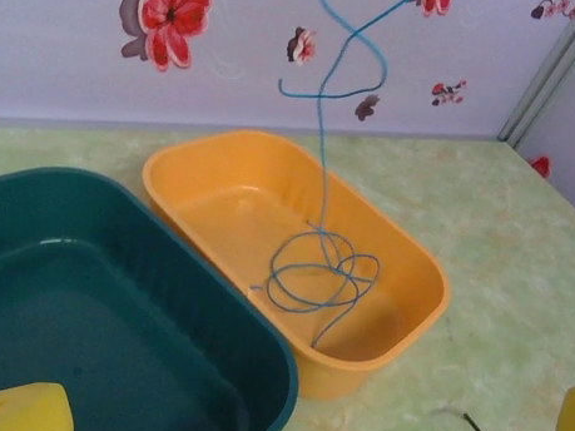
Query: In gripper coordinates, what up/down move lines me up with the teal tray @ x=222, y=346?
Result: Down by 158 millimeters.
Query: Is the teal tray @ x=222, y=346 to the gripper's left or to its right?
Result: Left.
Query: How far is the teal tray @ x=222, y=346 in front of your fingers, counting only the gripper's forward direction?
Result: About 179 millimeters.
